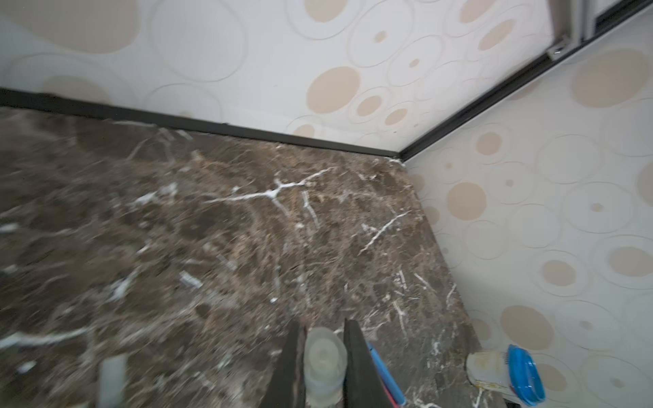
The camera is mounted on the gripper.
**Kindly provide the distance between the translucent grey pen cap near (325,357) and the blue-lidded jar near (505,370). (Unit: centimeters)**
59.2 cm

**I'm wondering how far the point at (262,378) is from the point at (98,159). (Unit: centimeters)**
29.1 cm

**I want to know how far the point at (227,389) is from the camera. (Unit: centimeters)**
24.1 cm

**Say the depth of the point at (98,159). (Unit: centimeters)**
24.6 cm

